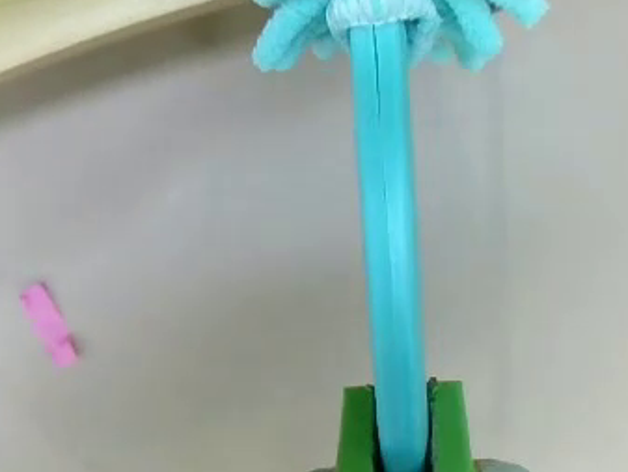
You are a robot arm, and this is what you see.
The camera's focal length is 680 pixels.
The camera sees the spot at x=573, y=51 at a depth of 348 mm.
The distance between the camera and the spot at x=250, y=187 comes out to 357 mm.
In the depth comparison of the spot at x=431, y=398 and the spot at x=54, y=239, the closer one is the spot at x=431, y=398.
